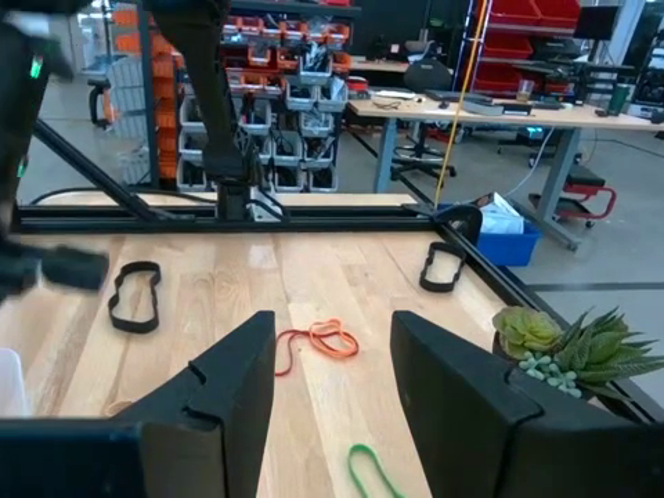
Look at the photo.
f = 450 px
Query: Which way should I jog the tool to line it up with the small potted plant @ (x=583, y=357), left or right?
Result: right
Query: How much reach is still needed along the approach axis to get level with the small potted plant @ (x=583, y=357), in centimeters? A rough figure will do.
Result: around 23 cm
